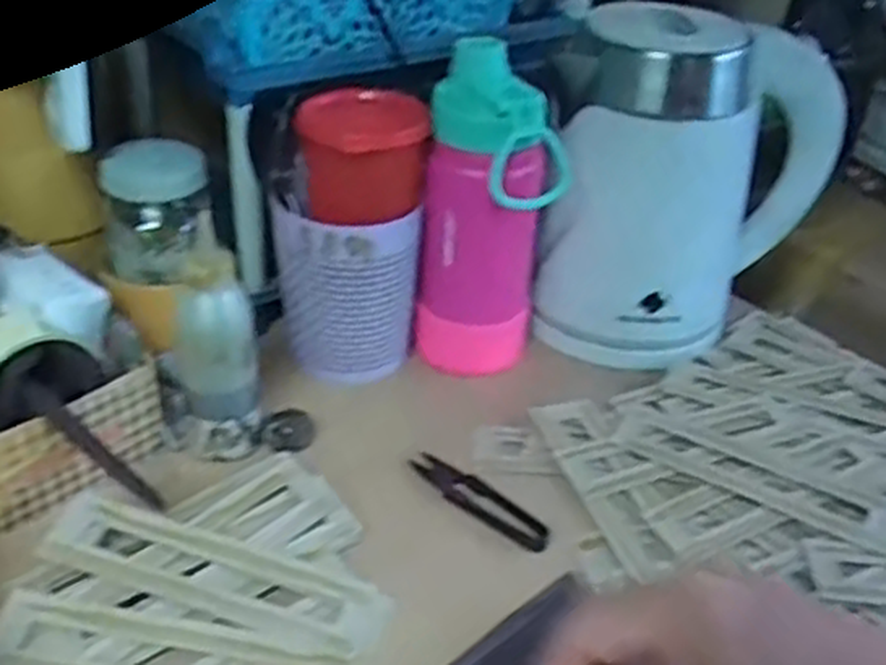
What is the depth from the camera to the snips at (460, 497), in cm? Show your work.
Opposite edges: (408, 459), (546, 545)
Actual size across the view ≈ 9.1 cm
Size in pixels = √((546 − 408)² + (545 − 459)²) = 163 px
Focal length ≈ 930 px
Depth = focal length × actual size / size in pixels = 930 × 9.1 / 163 = 51.9 cm
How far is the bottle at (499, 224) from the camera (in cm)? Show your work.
Opposite edges: (503, 40), (477, 373)
Actual size across the view ≈ 20.9 cm
Size in pixels = √((503 − 477)² + (373 − 40)²) = 334 px
Depth = focal length × actual size / size in pixels = 930 × 20.9 / 334 = 58.2 cm
